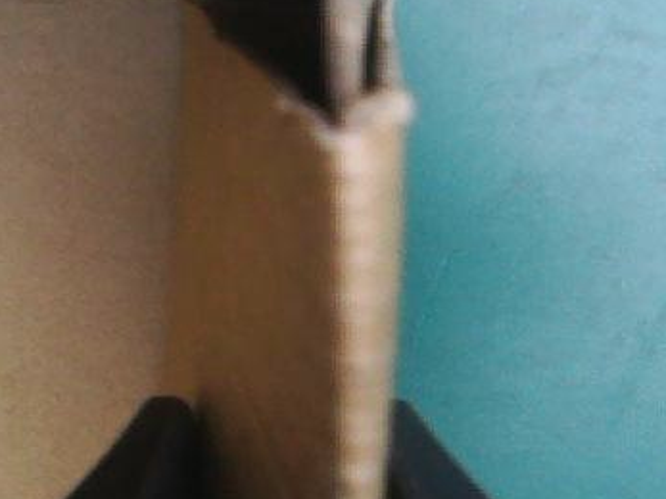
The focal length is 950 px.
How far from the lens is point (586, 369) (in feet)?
0.61

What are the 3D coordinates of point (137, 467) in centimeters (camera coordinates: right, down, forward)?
(-2.0, 2.2, 9.7)

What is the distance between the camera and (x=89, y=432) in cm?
16.4

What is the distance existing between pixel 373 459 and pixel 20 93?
0.09 meters

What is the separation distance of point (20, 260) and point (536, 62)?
97 mm

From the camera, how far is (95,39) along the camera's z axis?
14.8 centimetres

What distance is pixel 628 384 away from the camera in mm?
187

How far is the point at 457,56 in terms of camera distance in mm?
173

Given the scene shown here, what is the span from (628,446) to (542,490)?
0.02 meters

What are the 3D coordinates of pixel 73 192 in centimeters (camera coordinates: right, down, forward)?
(-4.2, -0.9, 15.2)

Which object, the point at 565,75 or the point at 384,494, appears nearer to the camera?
the point at 384,494

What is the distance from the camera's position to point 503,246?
181 mm

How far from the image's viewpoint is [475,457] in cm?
19.2

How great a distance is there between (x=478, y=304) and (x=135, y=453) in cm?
9.8

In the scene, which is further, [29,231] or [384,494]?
[29,231]

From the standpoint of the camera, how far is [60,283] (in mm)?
156

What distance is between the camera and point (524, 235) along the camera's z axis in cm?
18.1

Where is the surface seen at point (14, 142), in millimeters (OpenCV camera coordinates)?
(-51, -17, 149)

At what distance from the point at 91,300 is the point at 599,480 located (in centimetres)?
10.5

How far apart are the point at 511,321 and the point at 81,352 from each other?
8.1cm

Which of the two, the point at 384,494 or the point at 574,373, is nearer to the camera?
the point at 384,494
